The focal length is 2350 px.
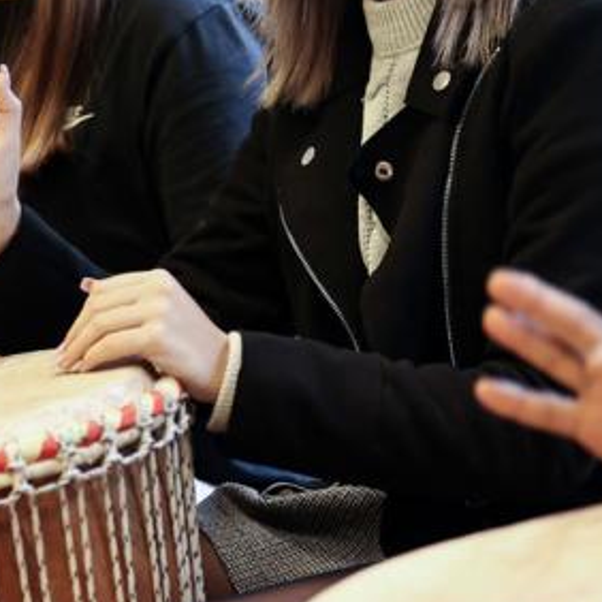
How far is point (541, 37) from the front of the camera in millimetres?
2114

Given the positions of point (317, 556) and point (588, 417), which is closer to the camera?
point (588, 417)

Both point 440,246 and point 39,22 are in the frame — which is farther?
point 39,22

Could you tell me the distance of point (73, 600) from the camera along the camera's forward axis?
2051 mm

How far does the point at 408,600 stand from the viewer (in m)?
1.49

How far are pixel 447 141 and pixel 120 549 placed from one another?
481 millimetres

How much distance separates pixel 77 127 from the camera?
269 centimetres

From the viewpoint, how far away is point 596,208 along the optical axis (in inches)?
79.4

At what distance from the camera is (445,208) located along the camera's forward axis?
217cm

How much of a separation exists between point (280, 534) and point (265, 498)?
6 centimetres

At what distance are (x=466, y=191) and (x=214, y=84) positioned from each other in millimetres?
581

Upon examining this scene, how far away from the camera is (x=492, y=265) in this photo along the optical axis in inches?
84.7

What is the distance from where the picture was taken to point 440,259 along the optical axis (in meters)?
2.17

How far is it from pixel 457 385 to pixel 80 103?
81 cm

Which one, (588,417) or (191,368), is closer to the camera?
(588,417)

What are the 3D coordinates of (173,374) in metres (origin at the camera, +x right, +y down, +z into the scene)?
(-0.11, 0.07, 2.11)

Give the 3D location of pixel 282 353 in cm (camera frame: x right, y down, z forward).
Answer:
(-2, 5, 210)

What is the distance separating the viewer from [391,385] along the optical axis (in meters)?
2.06

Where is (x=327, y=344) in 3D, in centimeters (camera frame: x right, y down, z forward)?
(3, 4, 221)

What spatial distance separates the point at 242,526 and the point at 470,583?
0.89 m

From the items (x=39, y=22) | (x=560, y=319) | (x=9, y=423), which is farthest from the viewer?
(x=39, y=22)

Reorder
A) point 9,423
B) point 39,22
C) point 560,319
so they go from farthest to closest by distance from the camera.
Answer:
point 39,22, point 9,423, point 560,319

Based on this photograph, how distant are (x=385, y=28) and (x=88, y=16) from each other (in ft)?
1.72
